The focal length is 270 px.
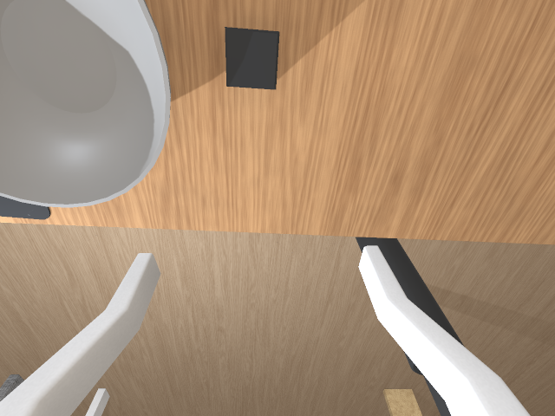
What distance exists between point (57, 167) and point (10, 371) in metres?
2.67

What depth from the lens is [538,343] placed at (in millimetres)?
1920

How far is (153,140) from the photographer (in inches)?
8.13

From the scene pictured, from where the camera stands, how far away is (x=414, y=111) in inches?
9.45

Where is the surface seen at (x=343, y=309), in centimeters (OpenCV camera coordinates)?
(40.3, 61.9, 165.1)

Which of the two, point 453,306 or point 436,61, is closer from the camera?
point 436,61

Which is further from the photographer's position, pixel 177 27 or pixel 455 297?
pixel 455 297

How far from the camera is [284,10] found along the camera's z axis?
0.651 feet

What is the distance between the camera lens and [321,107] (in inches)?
9.30

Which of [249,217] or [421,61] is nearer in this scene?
[421,61]

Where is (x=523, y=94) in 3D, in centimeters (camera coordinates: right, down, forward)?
(21.3, -9.8, 23.5)

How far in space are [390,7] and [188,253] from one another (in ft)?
4.39

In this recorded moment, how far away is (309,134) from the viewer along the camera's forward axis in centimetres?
24.9

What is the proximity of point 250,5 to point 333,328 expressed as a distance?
184.4 centimetres

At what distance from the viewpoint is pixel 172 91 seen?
226 millimetres

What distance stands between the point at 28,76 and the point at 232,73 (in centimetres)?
16.5

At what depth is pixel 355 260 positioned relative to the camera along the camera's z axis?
1429mm
